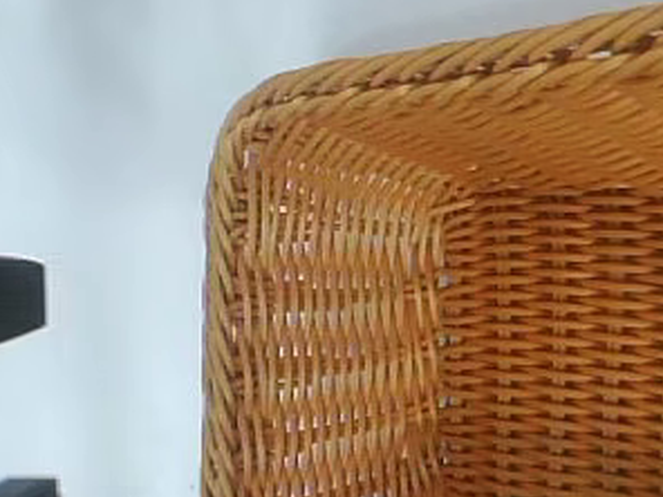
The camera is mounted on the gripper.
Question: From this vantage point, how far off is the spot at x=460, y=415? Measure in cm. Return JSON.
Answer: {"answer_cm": 38.5}

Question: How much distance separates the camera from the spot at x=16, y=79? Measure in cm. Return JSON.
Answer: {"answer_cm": 66.7}

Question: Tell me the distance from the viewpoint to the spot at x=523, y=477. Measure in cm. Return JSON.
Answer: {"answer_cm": 36.4}

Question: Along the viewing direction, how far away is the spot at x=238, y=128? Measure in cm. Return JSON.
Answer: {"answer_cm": 36.9}

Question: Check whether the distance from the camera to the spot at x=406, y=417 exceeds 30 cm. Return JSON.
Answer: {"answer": true}

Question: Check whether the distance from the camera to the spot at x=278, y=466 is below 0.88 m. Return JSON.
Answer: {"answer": true}

